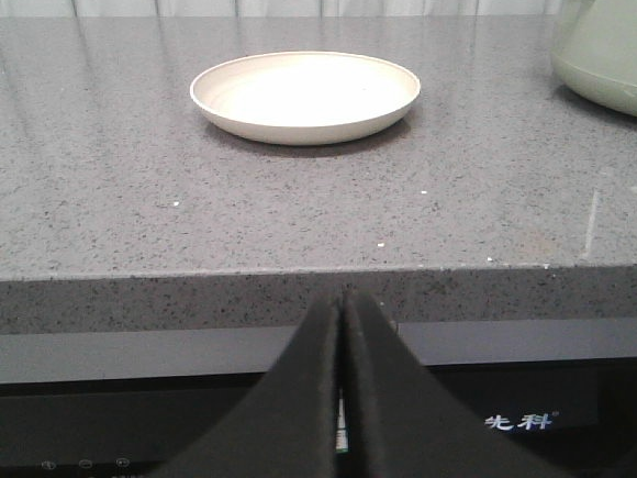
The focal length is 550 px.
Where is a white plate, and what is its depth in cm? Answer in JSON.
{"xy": [289, 98], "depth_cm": 50.4}
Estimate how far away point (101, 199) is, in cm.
35.4
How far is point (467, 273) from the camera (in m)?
0.294
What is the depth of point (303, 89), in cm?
52.1
